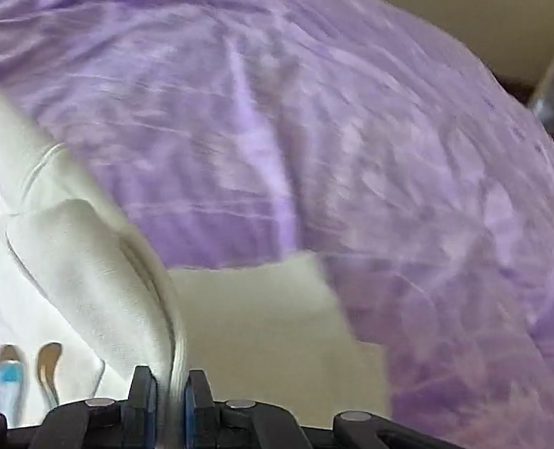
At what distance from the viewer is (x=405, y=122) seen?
71.1 centimetres

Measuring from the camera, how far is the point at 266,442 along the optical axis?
0.09 m

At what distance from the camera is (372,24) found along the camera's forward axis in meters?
0.94

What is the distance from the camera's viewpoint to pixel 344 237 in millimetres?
530

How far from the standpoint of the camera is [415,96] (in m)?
0.77

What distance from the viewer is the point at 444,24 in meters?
2.20

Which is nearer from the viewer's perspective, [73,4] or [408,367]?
[408,367]

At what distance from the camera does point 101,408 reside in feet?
0.32

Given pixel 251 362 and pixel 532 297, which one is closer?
pixel 251 362

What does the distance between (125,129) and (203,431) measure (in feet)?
1.57

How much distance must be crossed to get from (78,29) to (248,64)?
0.802 feet

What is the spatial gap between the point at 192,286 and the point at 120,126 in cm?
21.7

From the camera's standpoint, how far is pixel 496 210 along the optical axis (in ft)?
2.10

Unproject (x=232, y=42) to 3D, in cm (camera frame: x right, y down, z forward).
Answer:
(-5.8, -27.0, 75.3)

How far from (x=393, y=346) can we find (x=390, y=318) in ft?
0.10

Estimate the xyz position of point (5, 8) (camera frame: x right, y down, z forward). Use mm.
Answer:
(-370, -317, 634)

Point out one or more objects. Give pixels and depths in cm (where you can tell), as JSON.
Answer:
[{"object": "purple bedspread", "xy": [386, 135], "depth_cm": 67.8}, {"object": "T-shirt", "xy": [88, 264]}]

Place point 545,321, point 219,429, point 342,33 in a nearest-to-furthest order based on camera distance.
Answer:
point 219,429 → point 545,321 → point 342,33
